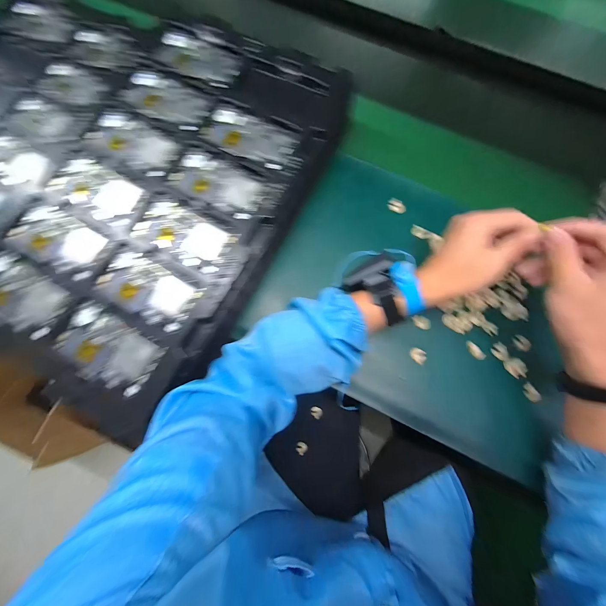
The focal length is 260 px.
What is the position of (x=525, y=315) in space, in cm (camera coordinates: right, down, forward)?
(33.0, 1.9, 38.9)

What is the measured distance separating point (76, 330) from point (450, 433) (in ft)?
1.66

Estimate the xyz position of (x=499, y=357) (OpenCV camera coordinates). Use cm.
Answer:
(28.5, 7.8, 38.1)

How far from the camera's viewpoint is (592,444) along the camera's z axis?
0.952 ft

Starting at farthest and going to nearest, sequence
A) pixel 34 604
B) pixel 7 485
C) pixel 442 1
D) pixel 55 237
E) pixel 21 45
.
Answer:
pixel 7 485
pixel 442 1
pixel 21 45
pixel 55 237
pixel 34 604

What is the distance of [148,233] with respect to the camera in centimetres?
34.9

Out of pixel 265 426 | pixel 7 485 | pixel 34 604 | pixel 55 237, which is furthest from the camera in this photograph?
pixel 7 485

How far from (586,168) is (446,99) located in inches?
13.06

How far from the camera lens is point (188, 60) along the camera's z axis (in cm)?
39.5

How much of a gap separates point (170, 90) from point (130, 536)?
1.704 ft

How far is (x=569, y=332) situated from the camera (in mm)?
287

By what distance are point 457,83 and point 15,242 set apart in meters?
0.86

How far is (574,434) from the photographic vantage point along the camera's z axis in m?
0.30

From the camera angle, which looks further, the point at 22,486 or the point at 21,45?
the point at 22,486

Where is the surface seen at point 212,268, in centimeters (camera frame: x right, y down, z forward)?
(-11.5, -4.3, 33.2)

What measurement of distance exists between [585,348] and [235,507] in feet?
1.24

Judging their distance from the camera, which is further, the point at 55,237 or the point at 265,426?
the point at 55,237

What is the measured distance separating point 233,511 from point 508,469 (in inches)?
13.94

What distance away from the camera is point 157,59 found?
0.39 m

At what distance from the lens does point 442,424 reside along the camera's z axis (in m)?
0.36

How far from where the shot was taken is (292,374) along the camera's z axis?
1.029 feet

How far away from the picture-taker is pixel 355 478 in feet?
1.77

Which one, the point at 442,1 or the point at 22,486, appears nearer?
the point at 442,1
